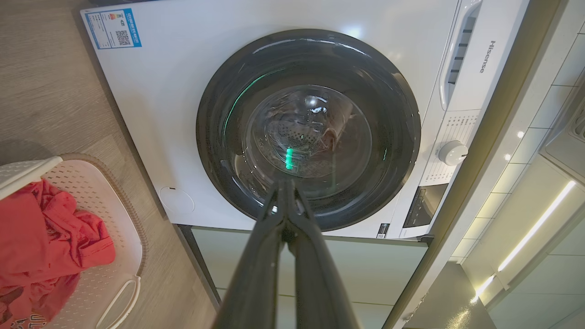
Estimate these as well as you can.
which one closer to camera, the spot at pixel (187, 70) or the spot at pixel (382, 280)? Answer in a sentence.
Answer:
The spot at pixel (187, 70) is nearer the lens.
which one closer to camera, the spot at pixel (137, 266) or the spot at pixel (138, 172)? Answer in a sentence.
Answer:
The spot at pixel (137, 266) is nearer the lens.
The spot at pixel (222, 132) is less than 1000 millimetres from camera, true?
Answer:
yes
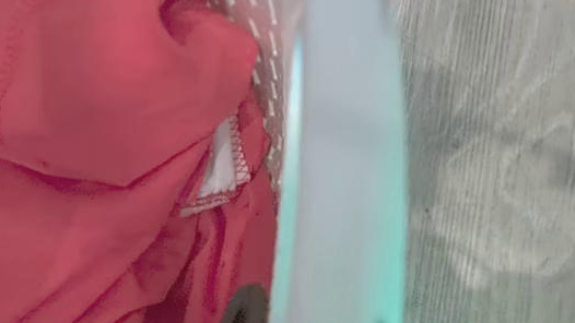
which one closer to camera, the spot at pixel (231, 238) or the spot at pixel (167, 135)? Answer in a sentence.
Answer:
The spot at pixel (167, 135) is nearer the lens.
which one closer to camera, the spot at pixel (67, 102) or the spot at pixel (443, 150)? Answer in a sentence.
Answer:
The spot at pixel (67, 102) is nearer the lens.
The spot at pixel (162, 276) is less than 72 millimetres from camera, true?
Answer:
no
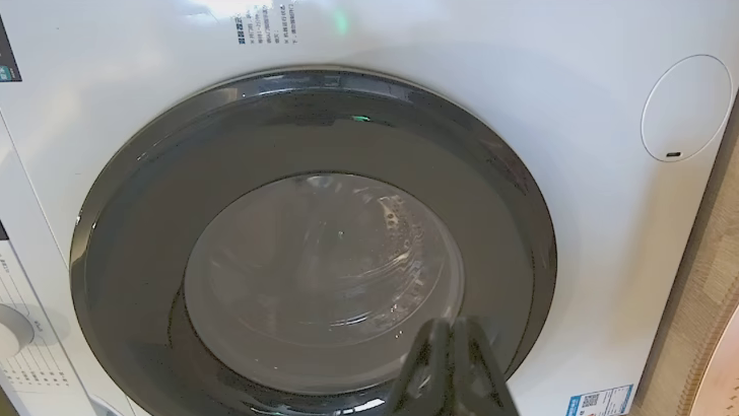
which one closer to camera, the spot at pixel (241, 75) or the spot at pixel (336, 333)? Answer in a sentence.
Answer:
The spot at pixel (241, 75) is nearer the lens.
The spot at pixel (683, 197) is less than 400 millimetres from camera, true?
Answer:
no
